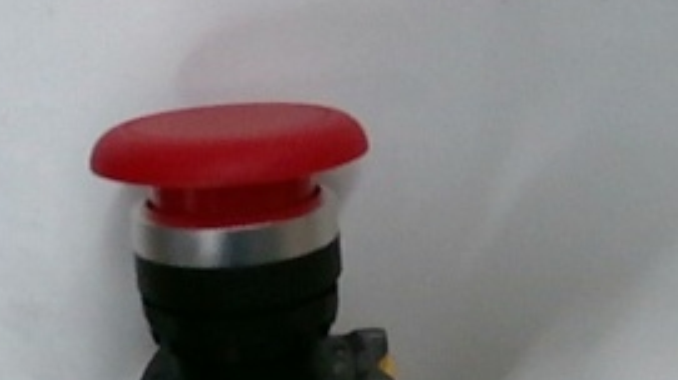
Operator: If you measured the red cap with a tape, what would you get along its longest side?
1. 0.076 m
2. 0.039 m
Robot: 2
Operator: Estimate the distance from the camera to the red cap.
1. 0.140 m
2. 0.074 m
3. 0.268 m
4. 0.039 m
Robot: 1
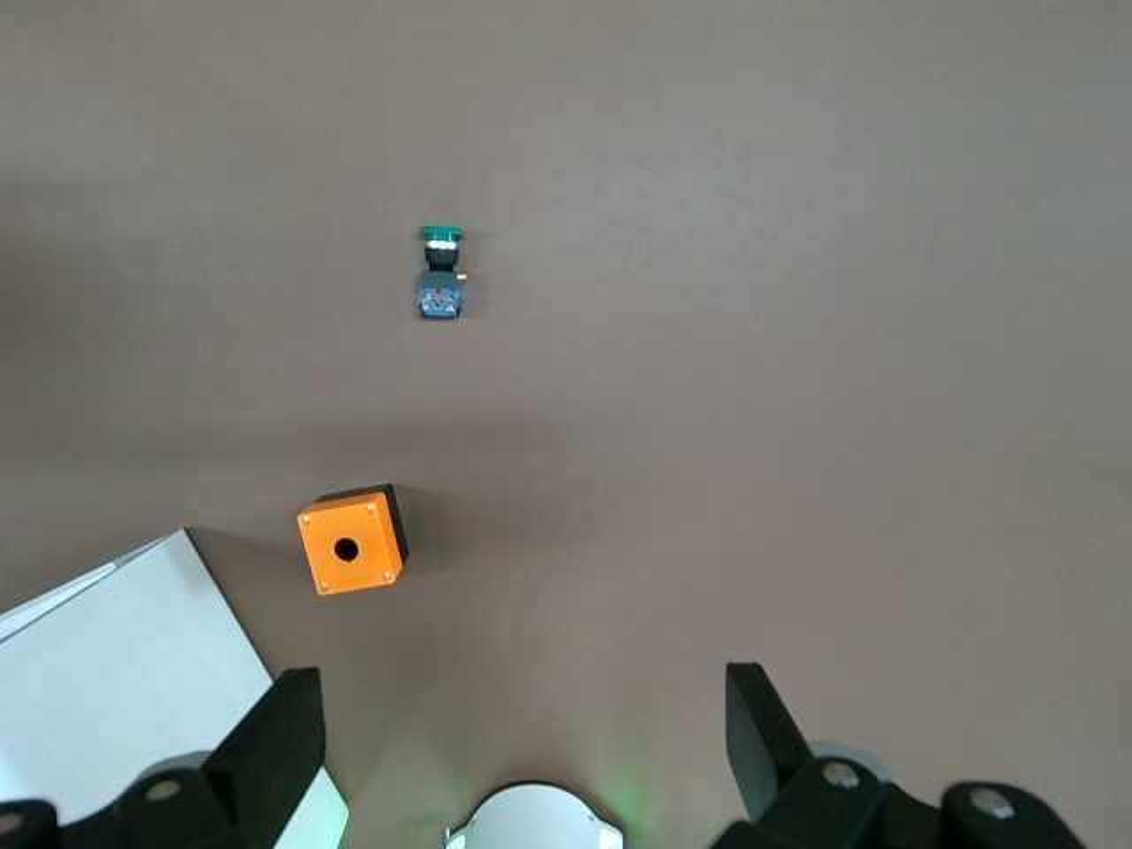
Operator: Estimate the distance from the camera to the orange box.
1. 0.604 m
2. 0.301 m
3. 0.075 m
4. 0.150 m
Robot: 1
